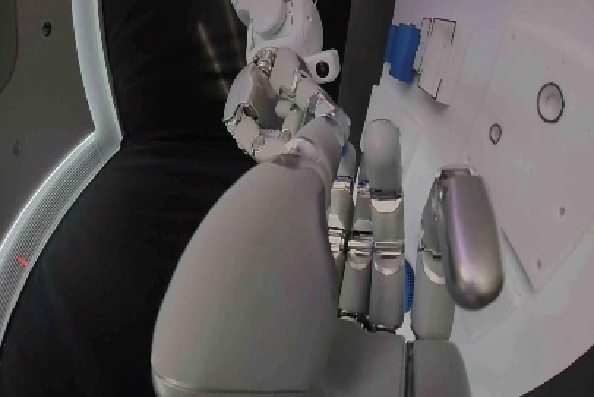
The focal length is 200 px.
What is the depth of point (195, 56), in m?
1.012
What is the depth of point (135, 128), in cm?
125.2
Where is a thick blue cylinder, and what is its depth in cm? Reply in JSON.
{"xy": [403, 49], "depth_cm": 20.4}
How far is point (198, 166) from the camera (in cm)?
113.0
